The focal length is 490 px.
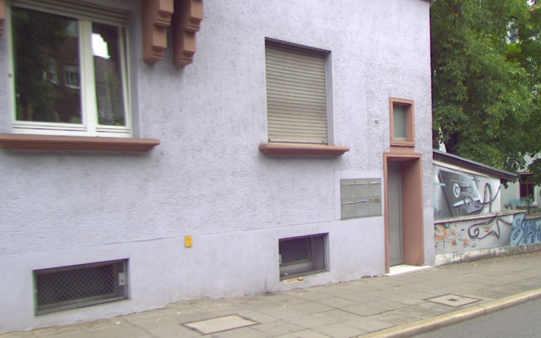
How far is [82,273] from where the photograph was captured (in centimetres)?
605

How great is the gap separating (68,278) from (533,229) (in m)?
12.6

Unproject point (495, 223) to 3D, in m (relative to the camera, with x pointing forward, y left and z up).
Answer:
(12.37, -5.78, -1.35)

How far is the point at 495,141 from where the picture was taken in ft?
58.3

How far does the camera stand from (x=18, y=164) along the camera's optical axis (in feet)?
17.9

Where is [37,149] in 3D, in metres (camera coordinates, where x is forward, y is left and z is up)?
(5.60, 2.63, 0.20)

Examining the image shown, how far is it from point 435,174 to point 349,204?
11.0 feet

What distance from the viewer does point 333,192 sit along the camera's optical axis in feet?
28.0

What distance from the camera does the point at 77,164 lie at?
587 centimetres

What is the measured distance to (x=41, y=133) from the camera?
17.7 ft

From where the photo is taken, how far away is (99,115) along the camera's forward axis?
6.41 m

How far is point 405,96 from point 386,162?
1446 mm

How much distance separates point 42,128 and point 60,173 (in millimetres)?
548

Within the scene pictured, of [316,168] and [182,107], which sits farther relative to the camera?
[316,168]

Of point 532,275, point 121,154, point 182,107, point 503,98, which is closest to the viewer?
point 121,154

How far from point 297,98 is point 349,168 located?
1.57m

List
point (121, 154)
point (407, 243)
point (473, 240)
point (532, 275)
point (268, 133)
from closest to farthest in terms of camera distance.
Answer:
point (121, 154) → point (268, 133) → point (532, 275) → point (407, 243) → point (473, 240)

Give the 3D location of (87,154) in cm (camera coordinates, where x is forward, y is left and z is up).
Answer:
(595, 221, 16)

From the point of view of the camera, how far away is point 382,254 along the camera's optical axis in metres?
9.31

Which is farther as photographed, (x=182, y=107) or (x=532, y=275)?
(x=532, y=275)

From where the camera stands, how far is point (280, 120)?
8024mm

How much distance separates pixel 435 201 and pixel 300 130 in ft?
14.7

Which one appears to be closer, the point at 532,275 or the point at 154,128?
the point at 154,128
